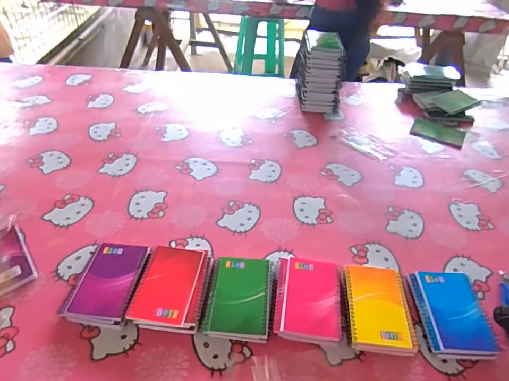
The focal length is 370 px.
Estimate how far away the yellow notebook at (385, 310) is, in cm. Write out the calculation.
Edges: (381, 267), (381, 353)
True span ≈ 13.0 cm
Span in pixels = 353 - 267 = 86 px
Depth = focal length × true span / span in pixels = 370 × 13.0 / 86 = 55.9 cm
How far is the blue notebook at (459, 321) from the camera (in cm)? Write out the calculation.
Edges: (437, 272), (467, 358)
True span ≈ 14.0 cm
Span in pixels = √((467 - 437)² + (358 - 272)²) = 91 px
Depth = focal length × true span / span in pixels = 370 × 14.0 / 91 = 56.9 cm
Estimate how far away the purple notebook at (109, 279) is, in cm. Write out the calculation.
Edges: (118, 244), (88, 324)
True span ≈ 13.3 cm
Span in pixels = √((118 - 88)² + (324 - 244)²) = 85 px
Depth = focal length × true span / span in pixels = 370 × 13.3 / 85 = 57.9 cm
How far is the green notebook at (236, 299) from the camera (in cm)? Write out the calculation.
Edges: (236, 258), (236, 340)
True span ≈ 12.6 cm
Span in pixels = 340 - 258 = 82 px
Depth = focal length × true span / span in pixels = 370 × 12.6 / 82 = 56.9 cm
